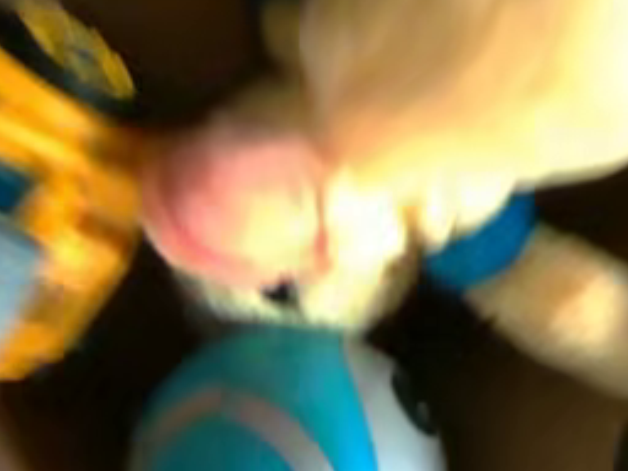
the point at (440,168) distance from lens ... 4.7 inches
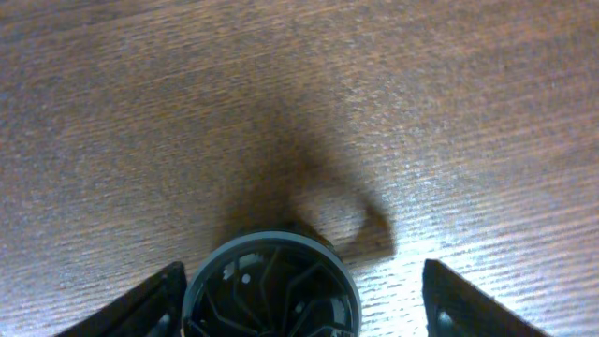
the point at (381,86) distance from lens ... 4.1 inches
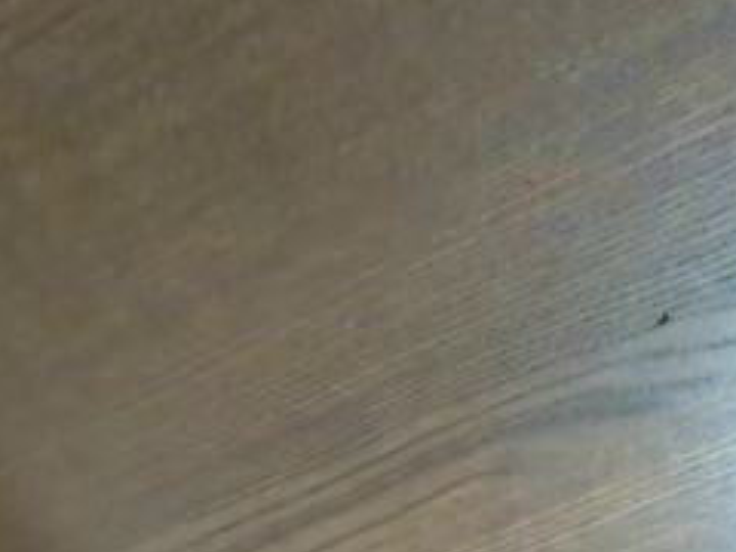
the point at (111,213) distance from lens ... 10.7 inches
